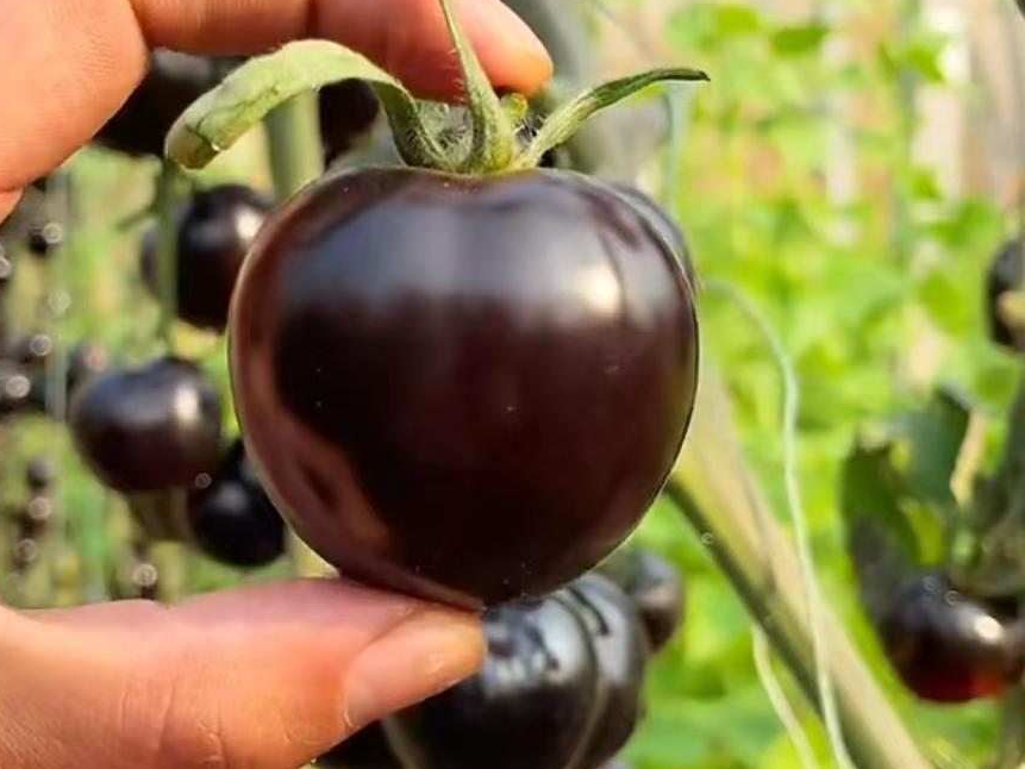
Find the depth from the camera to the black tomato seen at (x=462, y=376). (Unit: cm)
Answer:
31.6 centimetres
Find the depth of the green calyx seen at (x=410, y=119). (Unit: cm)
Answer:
32.4 centimetres
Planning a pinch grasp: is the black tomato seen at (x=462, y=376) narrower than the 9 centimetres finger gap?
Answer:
yes
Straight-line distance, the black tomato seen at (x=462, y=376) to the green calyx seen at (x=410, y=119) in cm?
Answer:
3.2 centimetres
